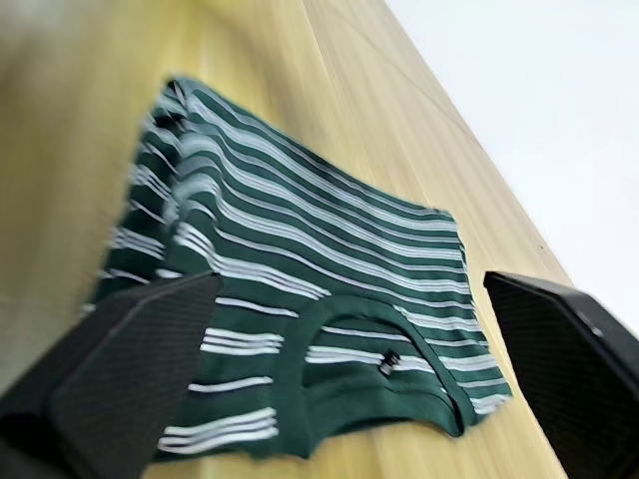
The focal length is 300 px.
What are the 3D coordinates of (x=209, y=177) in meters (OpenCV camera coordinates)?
(-0.069, -0.047, 0.178)

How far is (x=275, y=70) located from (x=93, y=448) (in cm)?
37.1

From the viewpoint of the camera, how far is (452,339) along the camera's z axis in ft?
0.915

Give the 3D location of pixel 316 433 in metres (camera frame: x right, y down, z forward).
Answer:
(-0.006, 0.092, 0.157)

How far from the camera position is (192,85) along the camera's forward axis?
0.216 m

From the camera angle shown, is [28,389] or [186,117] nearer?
[28,389]

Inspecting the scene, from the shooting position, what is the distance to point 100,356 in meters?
0.050

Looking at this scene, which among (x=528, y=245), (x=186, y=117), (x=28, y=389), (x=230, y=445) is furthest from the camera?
(x=528, y=245)

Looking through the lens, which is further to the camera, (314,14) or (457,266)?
(314,14)

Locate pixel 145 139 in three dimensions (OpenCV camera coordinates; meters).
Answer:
(-0.108, -0.070, 0.180)

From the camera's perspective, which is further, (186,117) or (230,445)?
(186,117)

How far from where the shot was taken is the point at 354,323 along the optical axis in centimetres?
21.1

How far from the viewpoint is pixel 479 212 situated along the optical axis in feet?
1.707

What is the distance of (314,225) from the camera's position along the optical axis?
0.774ft

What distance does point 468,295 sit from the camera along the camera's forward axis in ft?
1.071

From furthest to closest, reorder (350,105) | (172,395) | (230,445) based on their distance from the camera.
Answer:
(350,105) > (230,445) > (172,395)

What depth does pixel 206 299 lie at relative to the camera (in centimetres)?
8.5

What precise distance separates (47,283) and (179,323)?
97 millimetres

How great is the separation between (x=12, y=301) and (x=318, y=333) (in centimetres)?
14.0

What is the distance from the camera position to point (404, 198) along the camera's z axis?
1.212ft

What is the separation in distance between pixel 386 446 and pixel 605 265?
701 millimetres

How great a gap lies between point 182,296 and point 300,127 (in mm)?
276

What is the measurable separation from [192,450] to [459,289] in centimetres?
28.0
